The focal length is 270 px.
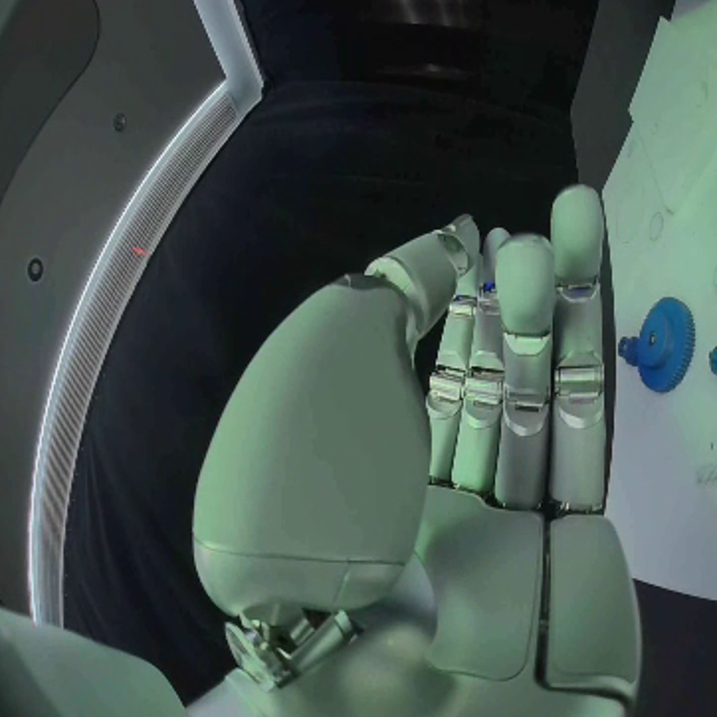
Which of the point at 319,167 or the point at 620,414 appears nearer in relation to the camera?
the point at 620,414

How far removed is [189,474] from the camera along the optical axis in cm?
69.6

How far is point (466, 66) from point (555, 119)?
44.9cm

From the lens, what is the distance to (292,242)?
2.710 feet

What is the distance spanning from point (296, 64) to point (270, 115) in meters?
0.296

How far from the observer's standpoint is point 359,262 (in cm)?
75.0

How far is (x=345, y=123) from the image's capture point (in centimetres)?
95.4

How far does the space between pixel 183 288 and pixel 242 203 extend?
34.0cm

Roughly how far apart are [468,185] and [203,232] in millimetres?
998

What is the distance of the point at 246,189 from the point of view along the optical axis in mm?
958

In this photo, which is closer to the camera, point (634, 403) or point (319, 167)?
point (634, 403)

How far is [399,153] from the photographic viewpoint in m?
0.849

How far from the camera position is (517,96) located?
84.0 cm

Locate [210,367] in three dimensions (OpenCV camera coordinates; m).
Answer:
(-0.450, 0.028, 0.769)

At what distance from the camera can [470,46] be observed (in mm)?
774

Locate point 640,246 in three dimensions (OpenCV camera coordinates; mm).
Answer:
(248, -76, 145)

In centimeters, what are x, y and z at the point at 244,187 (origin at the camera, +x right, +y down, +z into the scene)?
(-47.8, -53.8, 96.5)

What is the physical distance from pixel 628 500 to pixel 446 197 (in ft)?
2.637

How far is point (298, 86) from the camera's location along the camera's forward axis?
1.140 meters

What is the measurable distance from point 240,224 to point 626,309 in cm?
106.7

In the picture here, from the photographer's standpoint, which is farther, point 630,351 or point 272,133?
point 272,133
